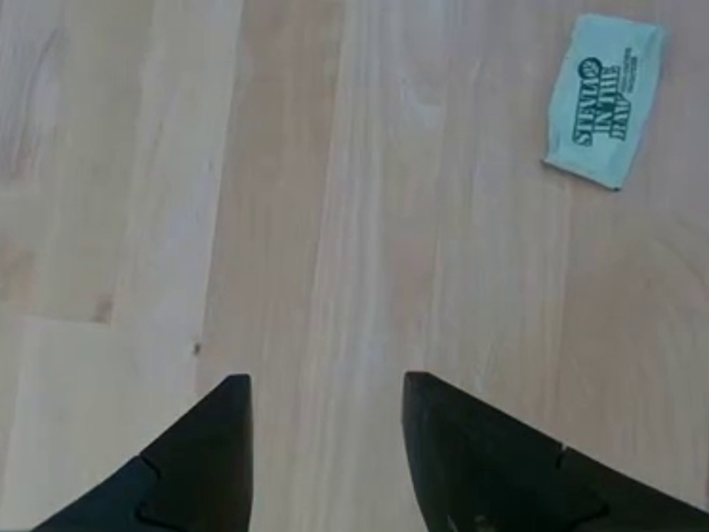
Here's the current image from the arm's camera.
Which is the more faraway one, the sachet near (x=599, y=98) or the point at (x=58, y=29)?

point at (x=58, y=29)

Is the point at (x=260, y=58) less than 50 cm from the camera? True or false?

True.

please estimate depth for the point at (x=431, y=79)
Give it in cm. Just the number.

26

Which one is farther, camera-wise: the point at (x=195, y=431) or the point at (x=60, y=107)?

point at (x=60, y=107)

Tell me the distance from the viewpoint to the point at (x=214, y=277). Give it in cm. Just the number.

26

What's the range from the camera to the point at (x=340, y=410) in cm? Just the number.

24

